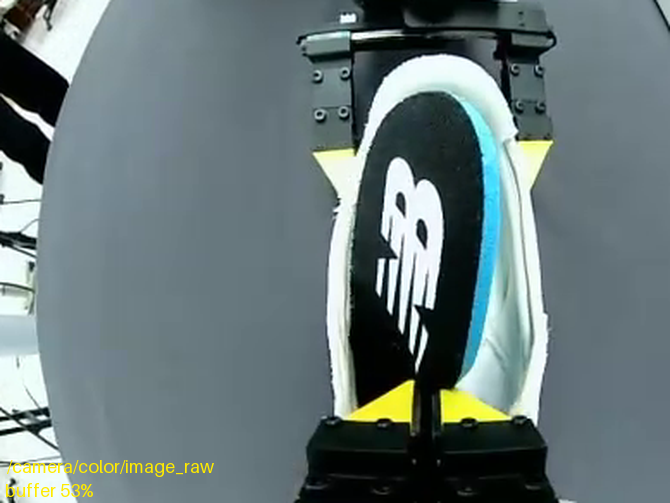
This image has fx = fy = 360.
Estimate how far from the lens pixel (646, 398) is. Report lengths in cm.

The depth is 15.3 centimeters.

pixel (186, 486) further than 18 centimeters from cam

Yes.

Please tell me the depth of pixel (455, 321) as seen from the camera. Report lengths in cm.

The depth is 10.1 centimeters.

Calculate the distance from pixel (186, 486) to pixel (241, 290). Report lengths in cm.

I'd say 17.8 centimeters.

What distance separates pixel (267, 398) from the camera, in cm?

Roughly 22.3 centimeters.

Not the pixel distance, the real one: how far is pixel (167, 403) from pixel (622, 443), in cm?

Approximately 32.8 centimeters.

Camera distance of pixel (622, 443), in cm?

15.4 centimeters, roughly.

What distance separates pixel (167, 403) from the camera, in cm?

24.6 centimeters, roughly.

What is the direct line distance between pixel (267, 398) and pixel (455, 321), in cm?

I'd say 16.5 centimeters.

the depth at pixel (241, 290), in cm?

Depth: 23.5 centimeters.

